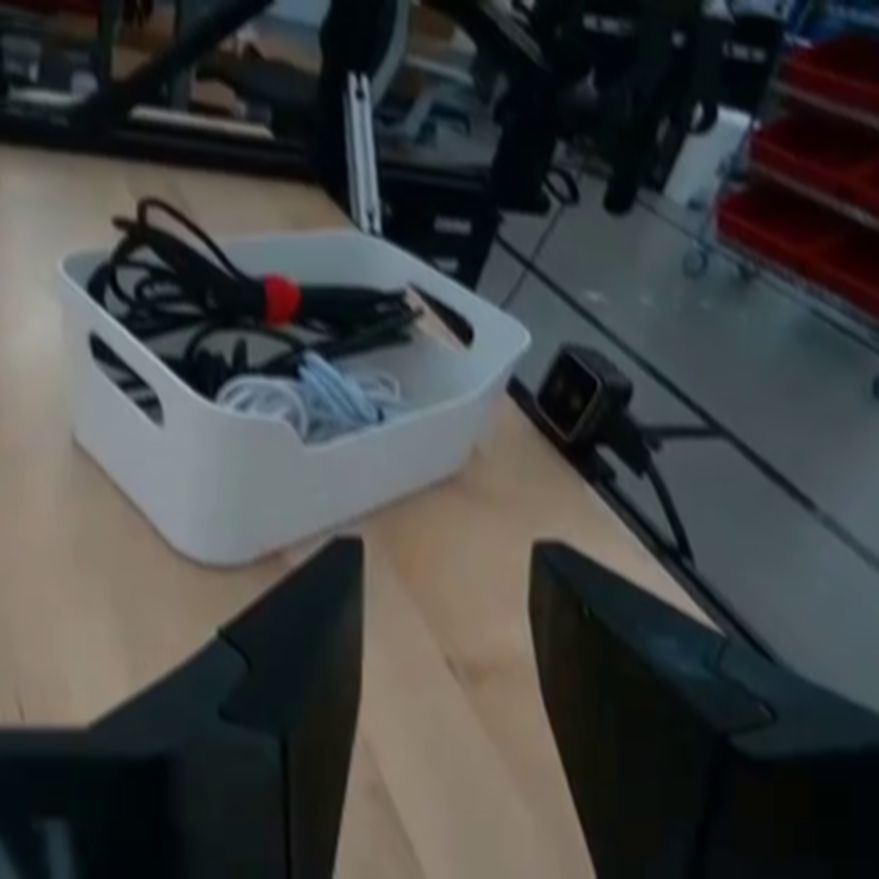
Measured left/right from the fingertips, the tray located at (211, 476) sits 7.8 cm to the left.
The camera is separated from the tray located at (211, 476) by 30.4 cm.
